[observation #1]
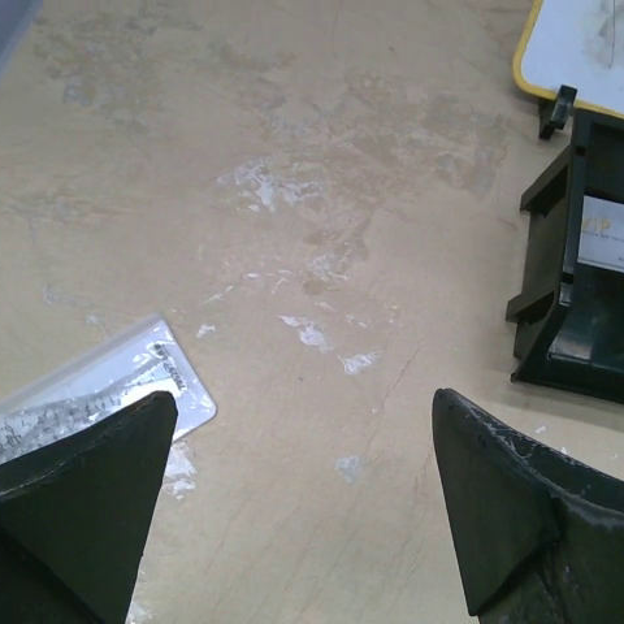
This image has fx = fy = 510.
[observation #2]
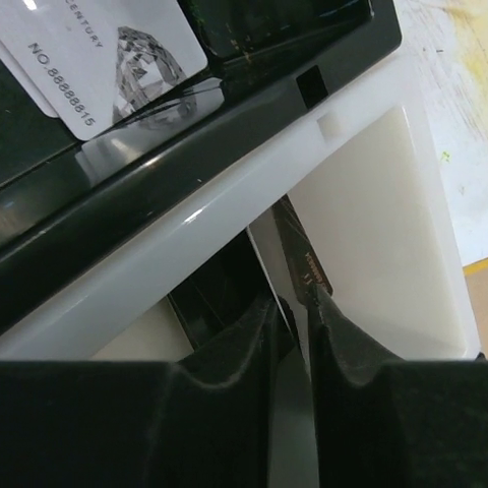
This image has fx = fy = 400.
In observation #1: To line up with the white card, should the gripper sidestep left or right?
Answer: Right.
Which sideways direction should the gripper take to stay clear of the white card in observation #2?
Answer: Right.
